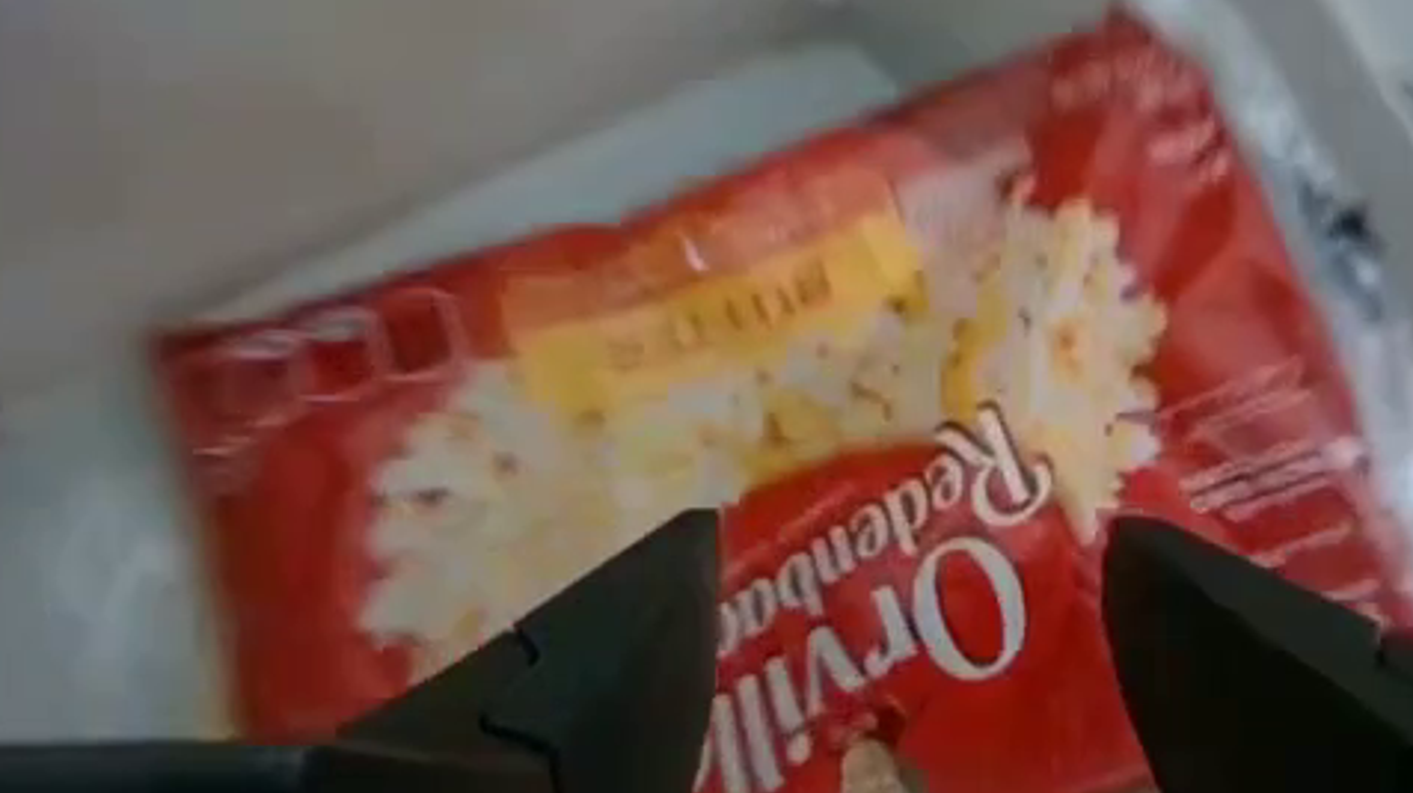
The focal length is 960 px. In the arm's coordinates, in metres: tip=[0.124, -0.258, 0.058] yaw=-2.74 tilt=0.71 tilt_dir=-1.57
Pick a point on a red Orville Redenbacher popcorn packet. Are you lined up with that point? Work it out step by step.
Red Orville Redenbacher popcorn packet: pixel (841, 497)
Where the gripper would land, going straight down: (856, 559)
Gap right in the image ≈ -0.001 m
Gap up in the image ≈ 0.008 m
Image right, in the arm's axes = (cos(yaw), sin(yaw)) = (cos(-2.74), sin(-2.74)) = (-0.920, -0.391)
Image up, in the arm's axes = (-sin(yaw), cos(yaw)) = (0.391, -0.920)
Move = gap right * image right + gap up * image up = -0.001 * (-0.920, -0.391) + 0.008 * (0.391, -0.920) = (0.004, -0.007) m
New position = tip + move = (0.124, -0.258) + (0.004, -0.007) = (0.128, -0.265) m
Distance to move = sqrt(0.004^2 + (-0.007)^2) = 0.008 m
Lined up (within 0.02 m)? 0.008 < 0.02, so yes
